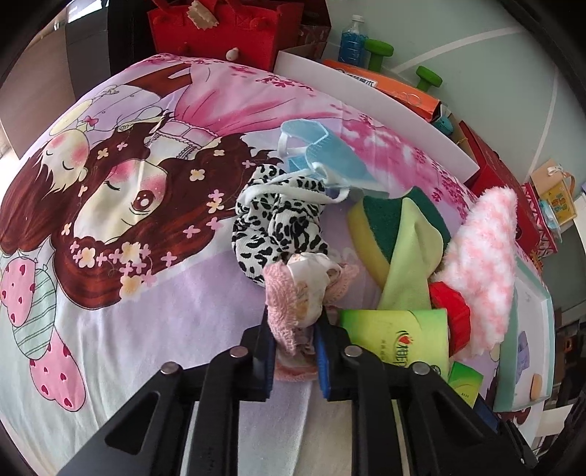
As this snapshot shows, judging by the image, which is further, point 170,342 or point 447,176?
point 447,176

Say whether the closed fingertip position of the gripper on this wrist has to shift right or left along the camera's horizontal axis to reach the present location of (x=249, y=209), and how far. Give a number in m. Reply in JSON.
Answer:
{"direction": "left", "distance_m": 0.023}

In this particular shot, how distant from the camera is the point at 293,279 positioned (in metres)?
0.095

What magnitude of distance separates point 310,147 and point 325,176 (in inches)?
0.86

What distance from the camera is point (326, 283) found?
0.335ft

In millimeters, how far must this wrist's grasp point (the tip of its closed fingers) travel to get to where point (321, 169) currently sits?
88

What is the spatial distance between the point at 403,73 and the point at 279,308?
2.271 ft

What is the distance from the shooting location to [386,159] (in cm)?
24.0

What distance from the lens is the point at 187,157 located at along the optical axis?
16.4 cm

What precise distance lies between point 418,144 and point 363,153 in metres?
0.175

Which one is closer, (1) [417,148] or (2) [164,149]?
(2) [164,149]

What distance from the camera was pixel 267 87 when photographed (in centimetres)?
24.8

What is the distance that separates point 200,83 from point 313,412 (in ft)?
1.188

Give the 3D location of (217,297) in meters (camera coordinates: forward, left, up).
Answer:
(0.128, 0.045, -0.027)

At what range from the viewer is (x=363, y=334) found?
0.103m

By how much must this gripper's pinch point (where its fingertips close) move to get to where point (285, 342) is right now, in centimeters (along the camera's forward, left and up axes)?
(-3.8, 0.3, -0.5)

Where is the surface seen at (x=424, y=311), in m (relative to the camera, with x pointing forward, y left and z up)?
(0.107, -0.074, -0.033)

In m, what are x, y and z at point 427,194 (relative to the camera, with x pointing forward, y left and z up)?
(0.239, -0.171, 0.073)

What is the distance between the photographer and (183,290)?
12.4 cm

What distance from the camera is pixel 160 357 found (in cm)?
10.4

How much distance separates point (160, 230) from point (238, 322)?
8.1cm

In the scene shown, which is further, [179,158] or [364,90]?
[364,90]

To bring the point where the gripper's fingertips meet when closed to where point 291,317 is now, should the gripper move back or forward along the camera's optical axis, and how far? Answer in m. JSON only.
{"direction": "back", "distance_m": 0.037}

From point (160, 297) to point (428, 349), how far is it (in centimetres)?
15.4

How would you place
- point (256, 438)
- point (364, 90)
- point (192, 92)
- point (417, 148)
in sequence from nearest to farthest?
point (256, 438) → point (192, 92) → point (364, 90) → point (417, 148)

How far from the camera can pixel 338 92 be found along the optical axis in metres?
0.298

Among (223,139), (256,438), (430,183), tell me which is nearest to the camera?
(256,438)
